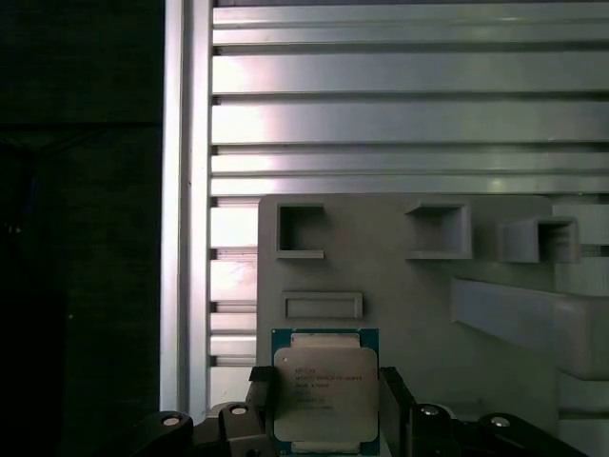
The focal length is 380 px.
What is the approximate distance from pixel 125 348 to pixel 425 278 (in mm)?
1074

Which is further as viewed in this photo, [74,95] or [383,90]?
[74,95]

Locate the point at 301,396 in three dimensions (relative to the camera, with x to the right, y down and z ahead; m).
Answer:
(-0.001, 0.066, 0.152)

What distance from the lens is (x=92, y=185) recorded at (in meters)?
1.136

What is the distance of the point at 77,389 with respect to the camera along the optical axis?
109.4 cm

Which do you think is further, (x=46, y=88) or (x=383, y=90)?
(x=46, y=88)

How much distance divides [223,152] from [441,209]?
0.167 meters

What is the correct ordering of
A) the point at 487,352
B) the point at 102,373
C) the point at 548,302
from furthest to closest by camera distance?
the point at 102,373
the point at 487,352
the point at 548,302

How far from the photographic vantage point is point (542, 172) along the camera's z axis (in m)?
0.287

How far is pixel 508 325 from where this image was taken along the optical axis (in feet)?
0.652

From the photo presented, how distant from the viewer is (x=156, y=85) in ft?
3.748

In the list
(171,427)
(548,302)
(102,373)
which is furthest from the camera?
(102,373)

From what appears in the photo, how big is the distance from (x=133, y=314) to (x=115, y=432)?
1.131ft

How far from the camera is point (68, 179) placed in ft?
3.738

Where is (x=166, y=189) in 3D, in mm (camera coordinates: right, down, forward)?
(-104, -32, 288)

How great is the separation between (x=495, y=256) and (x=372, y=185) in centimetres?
10.4

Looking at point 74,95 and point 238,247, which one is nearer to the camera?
point 238,247

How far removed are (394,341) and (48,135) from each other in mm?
1175

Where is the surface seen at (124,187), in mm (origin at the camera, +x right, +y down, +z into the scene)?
(-538, -137, 1133)

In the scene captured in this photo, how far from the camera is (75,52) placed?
3.818 feet

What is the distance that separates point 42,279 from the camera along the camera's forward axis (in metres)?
1.119

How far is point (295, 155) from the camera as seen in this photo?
29.0cm

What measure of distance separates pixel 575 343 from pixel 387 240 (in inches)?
5.87
